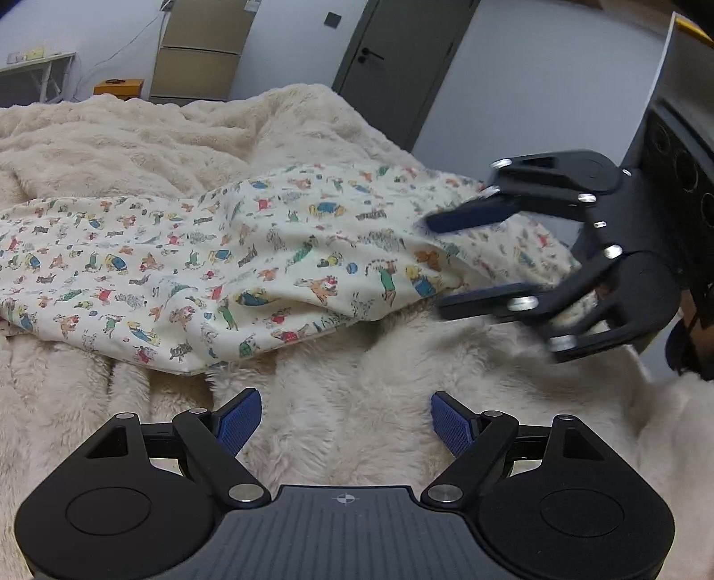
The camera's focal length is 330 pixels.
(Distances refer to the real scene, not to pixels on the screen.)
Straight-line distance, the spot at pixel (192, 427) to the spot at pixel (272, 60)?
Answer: 2.14 m
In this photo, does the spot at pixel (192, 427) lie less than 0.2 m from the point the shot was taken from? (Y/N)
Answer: Y
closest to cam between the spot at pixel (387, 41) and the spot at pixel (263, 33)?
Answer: the spot at pixel (263, 33)
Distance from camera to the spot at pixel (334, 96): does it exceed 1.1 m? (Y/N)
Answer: N
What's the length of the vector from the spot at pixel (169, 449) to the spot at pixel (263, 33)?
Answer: 2.14 m
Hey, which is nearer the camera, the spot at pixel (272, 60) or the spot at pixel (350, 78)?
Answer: the spot at pixel (272, 60)
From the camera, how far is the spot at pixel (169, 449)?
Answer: 0.08 m
